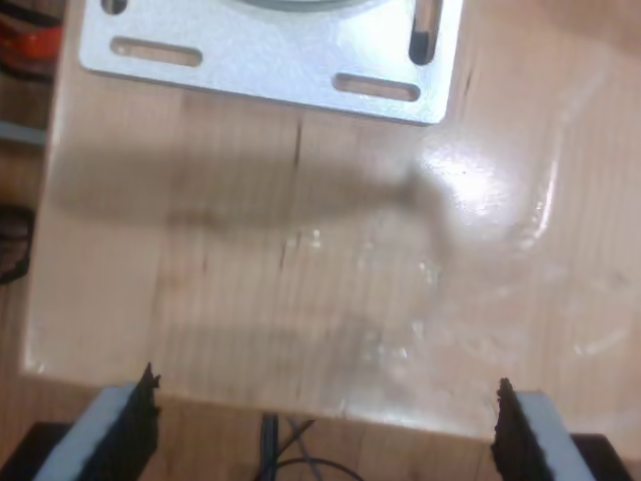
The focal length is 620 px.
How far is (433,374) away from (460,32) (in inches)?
4.66

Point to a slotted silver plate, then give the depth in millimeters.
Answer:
[269,59], 205 millimeters

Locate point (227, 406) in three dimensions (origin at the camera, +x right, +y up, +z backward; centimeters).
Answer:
(-3.3, -5.9, -22.3)

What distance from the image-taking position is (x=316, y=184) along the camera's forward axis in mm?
211

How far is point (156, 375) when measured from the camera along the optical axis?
21.5 centimetres

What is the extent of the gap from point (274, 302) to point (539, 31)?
129 millimetres

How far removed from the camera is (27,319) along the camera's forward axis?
213mm

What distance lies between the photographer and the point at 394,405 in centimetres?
22.0

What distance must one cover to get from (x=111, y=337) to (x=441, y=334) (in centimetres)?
11.5

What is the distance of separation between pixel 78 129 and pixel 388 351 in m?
0.130

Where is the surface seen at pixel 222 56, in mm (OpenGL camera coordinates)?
(-32, 60, -204)

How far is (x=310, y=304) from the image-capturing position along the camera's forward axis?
21.5 cm

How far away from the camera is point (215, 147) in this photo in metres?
0.209

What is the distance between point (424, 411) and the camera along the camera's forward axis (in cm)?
22.0

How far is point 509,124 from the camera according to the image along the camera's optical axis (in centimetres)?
21.2
